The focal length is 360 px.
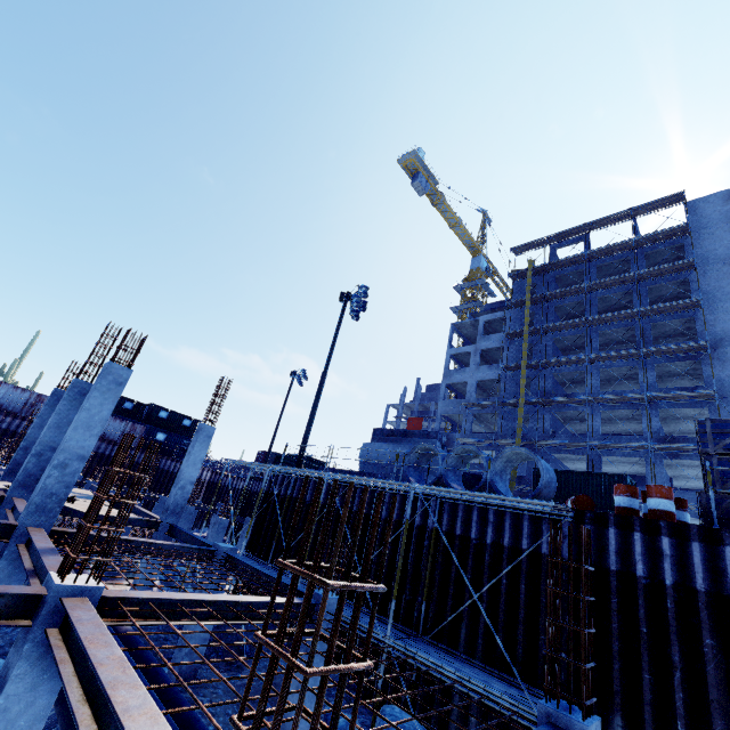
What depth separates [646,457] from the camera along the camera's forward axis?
28.2m

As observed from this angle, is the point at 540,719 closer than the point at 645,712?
Yes

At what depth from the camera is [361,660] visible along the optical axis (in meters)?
2.19

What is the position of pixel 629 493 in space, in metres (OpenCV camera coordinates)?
(6.95, 3.38, 9.60)

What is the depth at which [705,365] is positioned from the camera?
28.3m

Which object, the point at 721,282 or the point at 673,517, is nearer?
the point at 673,517

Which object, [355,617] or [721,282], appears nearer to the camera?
[355,617]

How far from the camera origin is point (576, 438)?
32.1 metres

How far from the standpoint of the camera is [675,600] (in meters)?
7.59

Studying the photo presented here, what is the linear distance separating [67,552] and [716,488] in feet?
42.1

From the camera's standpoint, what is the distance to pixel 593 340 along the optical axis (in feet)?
114

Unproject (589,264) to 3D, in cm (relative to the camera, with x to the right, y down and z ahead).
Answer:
(2351, -1059, 3828)

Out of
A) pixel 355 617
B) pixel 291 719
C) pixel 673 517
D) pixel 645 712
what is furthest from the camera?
pixel 673 517

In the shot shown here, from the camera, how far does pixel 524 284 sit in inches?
1689

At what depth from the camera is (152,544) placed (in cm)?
1025

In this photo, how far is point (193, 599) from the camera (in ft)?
20.2

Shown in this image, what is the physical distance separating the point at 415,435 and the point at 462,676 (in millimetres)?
11531

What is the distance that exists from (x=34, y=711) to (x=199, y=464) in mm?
11789

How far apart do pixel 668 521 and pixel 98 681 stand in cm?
1045

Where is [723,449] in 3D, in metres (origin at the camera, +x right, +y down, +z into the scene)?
(8.60, 2.04, 8.75)

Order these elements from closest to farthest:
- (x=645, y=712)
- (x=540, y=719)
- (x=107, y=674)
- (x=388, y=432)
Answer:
(x=107, y=674)
(x=540, y=719)
(x=645, y=712)
(x=388, y=432)

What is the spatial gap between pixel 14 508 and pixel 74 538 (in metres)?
9.07

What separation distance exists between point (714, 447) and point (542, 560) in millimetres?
4987
